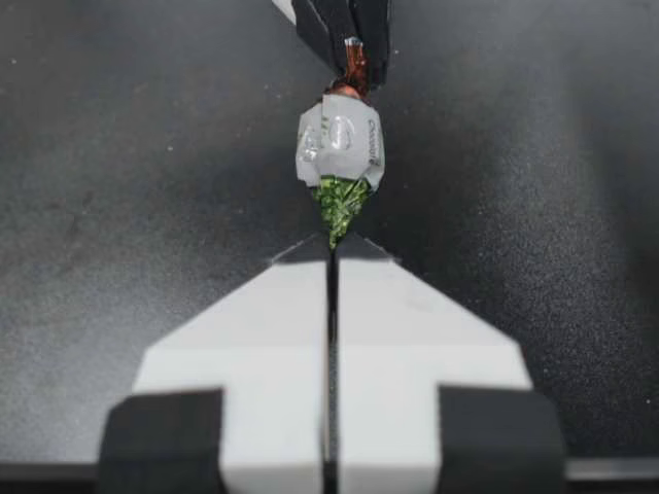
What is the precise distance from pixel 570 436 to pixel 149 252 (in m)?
0.258

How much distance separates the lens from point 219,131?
1.422 feet

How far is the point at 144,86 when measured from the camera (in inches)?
18.31

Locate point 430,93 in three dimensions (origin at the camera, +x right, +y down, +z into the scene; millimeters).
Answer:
(66, -103, 414)

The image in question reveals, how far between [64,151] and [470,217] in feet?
0.917

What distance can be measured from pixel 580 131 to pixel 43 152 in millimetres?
353

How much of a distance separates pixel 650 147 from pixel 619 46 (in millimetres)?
76

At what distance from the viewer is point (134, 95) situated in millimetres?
463

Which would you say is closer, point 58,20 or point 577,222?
point 577,222

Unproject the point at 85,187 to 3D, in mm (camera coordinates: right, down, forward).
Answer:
(-159, -46, 435)

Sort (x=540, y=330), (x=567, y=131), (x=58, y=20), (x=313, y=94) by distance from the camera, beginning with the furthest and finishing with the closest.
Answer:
1. (x=58, y=20)
2. (x=313, y=94)
3. (x=567, y=131)
4. (x=540, y=330)

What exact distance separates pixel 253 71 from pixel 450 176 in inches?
6.32

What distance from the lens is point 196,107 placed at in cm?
44.7

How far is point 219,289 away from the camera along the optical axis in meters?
0.382

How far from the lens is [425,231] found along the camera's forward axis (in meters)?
0.373

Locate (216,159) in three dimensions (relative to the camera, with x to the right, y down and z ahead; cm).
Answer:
(-7.1, -6.3, 42.4)

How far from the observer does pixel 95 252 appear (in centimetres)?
41.1

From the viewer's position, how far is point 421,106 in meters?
0.411

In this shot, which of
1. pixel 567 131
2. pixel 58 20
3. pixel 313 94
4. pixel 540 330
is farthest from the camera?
pixel 58 20

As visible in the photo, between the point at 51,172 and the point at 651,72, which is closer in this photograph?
the point at 651,72

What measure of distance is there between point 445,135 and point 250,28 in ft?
0.561

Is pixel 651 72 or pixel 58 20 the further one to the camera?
pixel 58 20

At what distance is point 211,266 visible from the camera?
39.0 centimetres
